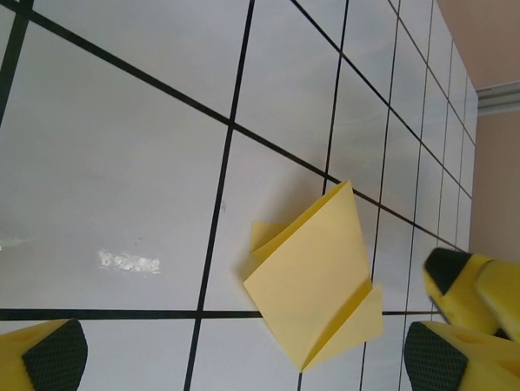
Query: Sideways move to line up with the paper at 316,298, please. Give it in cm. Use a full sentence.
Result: The left-right offset of the paper with respect to the end effector is 4.9 cm right.
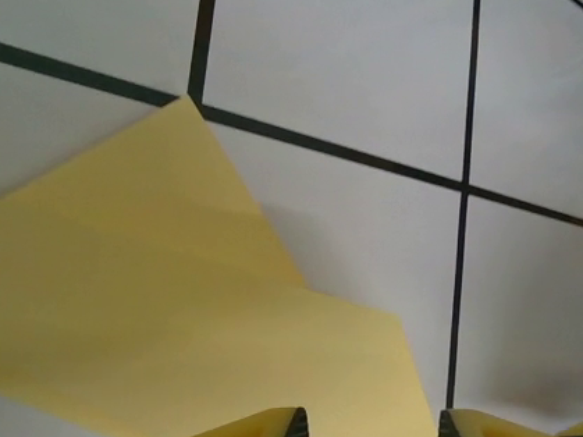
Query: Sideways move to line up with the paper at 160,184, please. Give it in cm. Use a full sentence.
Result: The left-right offset of the paper at 160,184 with respect to the end effector is 4.9 cm left.
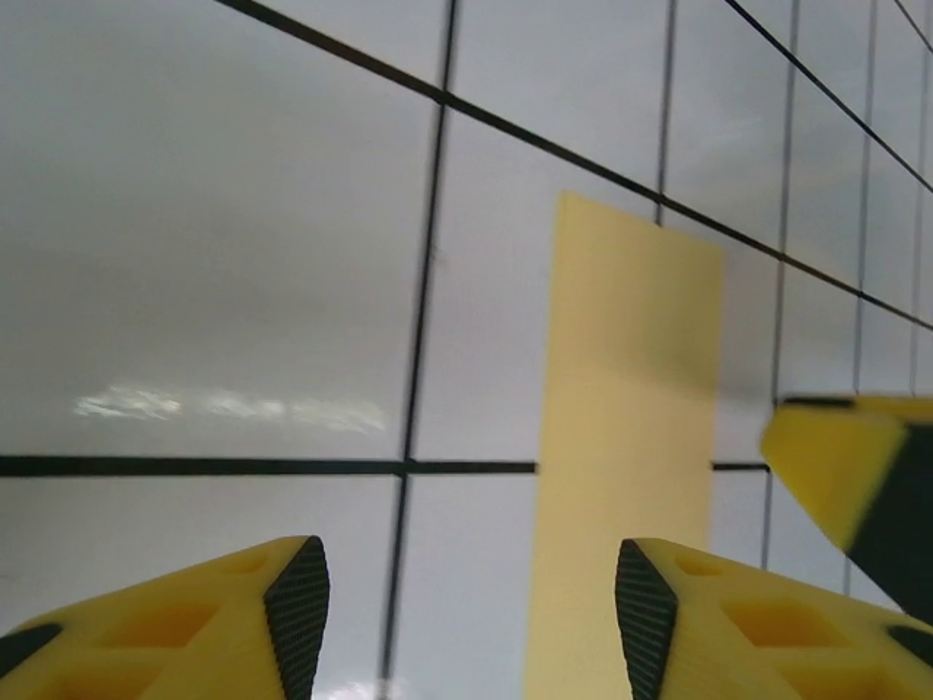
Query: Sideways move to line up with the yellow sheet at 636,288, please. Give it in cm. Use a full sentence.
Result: The left-right offset of the yellow sheet with respect to the end effector is 6.0 cm right.
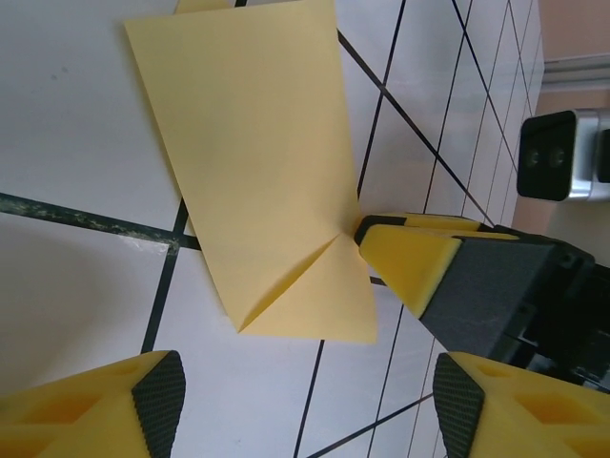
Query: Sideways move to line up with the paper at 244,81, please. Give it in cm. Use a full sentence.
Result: The left-right offset of the paper at 244,81 with respect to the end effector is 2.1 cm left.
